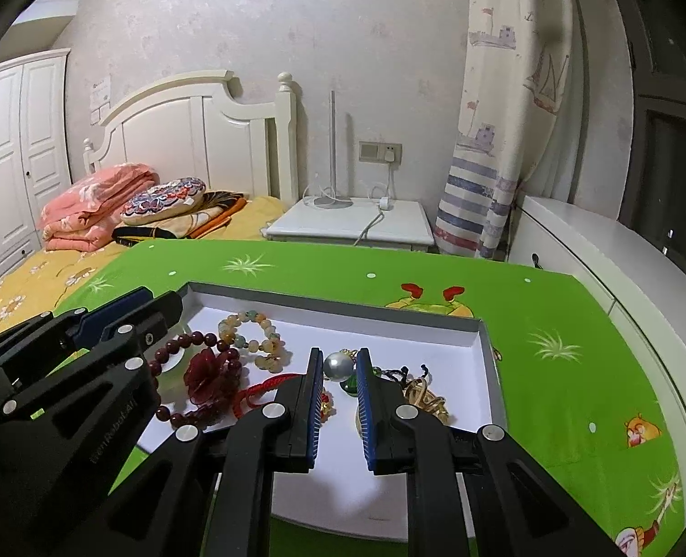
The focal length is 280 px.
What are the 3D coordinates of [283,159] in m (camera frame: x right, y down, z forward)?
(-0.247, -0.502, 1.087)

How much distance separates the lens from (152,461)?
47 millimetres

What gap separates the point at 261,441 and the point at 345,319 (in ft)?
0.594

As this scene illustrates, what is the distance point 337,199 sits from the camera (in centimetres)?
113.6

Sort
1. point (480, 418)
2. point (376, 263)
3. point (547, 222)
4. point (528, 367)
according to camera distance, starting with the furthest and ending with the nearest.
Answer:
point (547, 222) → point (376, 263) → point (528, 367) → point (480, 418)

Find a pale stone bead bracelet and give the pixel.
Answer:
(249, 337)

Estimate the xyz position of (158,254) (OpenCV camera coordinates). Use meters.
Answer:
(-0.309, -0.043, 0.396)

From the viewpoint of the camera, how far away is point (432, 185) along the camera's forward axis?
1.093 meters

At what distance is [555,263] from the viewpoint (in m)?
0.426

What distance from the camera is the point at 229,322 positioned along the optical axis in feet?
0.796

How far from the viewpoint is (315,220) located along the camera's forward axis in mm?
928

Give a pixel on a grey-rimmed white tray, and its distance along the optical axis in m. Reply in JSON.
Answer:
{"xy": [490, 353], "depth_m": 0.182}

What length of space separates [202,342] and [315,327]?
0.101m

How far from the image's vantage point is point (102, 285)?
312mm

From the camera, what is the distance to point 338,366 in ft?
0.380

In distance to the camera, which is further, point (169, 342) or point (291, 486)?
point (169, 342)

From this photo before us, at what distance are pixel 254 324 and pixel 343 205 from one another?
87.5 centimetres

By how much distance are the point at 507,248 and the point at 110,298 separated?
2.776 feet

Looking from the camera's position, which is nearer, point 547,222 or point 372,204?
point 547,222
